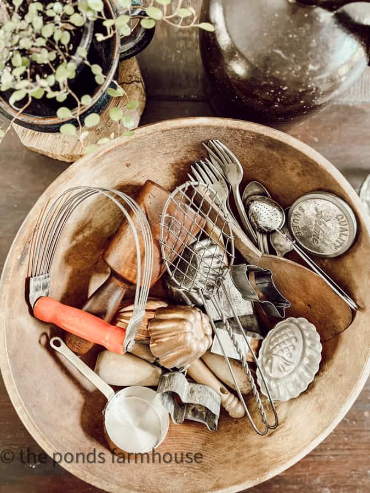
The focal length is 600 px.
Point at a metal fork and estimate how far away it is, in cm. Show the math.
Location: (232, 178)
Edge pixels: (217, 140), (255, 244)
Size in pixels = √((255 - 217)² + (244 - 140)²) = 111 px
Actual size ≈ 11.2 cm
Depth = focal length × actual size / size in pixels = 600 × 11.2 / 111 = 60.5 cm
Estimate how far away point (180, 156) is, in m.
0.610
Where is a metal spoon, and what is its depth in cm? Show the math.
Location: (275, 222)
Edge pixels: (250, 198), (356, 308)
Size in pixels = √((356 - 250)² + (308 - 198)²) = 153 px
Actual size ≈ 15.9 cm
Depth = focal length × actual size / size in pixels = 600 × 15.9 / 153 = 62.4 cm
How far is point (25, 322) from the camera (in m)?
0.576
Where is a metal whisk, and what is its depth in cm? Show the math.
Location: (205, 267)
Edge pixels: (179, 188), (262, 433)
Size in pixels = √((262 - 179)² + (433 - 188)²) = 259 px
Actual size ≈ 26.6 cm
Depth = focal length × actual size / size in pixels = 600 × 26.6 / 259 = 61.6 cm
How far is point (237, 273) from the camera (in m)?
0.594
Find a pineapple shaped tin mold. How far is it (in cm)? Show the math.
Location: (290, 357)
Edge pixels: (275, 399), (302, 318)
Size in pixels = √((302 - 275)² + (399 - 318)²) = 85 px
Actual size ≈ 8.7 cm
Depth = focal length × actual size / size in pixels = 600 × 8.7 / 85 = 61.4 cm
